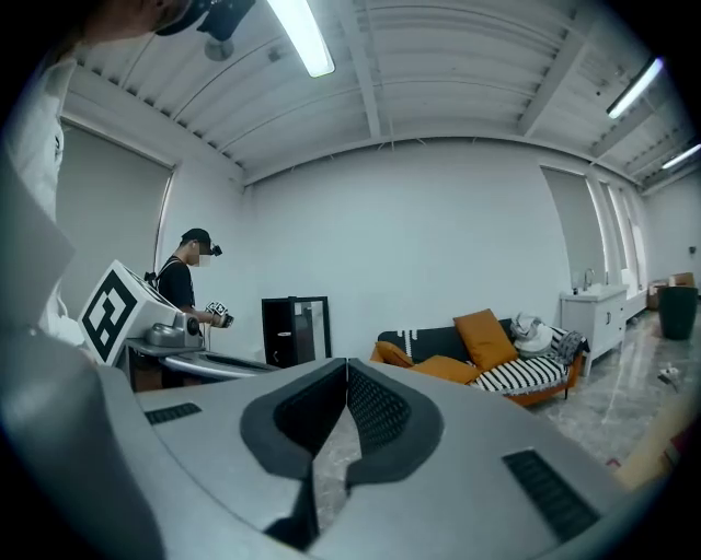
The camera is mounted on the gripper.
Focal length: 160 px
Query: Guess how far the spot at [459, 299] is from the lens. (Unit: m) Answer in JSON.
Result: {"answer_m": 1.383}
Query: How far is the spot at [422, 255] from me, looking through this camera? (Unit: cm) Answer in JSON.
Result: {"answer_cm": 150.3}
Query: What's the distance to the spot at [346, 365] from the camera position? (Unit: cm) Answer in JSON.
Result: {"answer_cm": 10.1}
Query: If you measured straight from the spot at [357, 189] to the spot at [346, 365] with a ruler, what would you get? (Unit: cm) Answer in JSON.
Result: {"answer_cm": 192.1}
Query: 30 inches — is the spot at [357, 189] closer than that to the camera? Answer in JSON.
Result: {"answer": false}
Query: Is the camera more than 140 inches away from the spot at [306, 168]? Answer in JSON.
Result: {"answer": false}
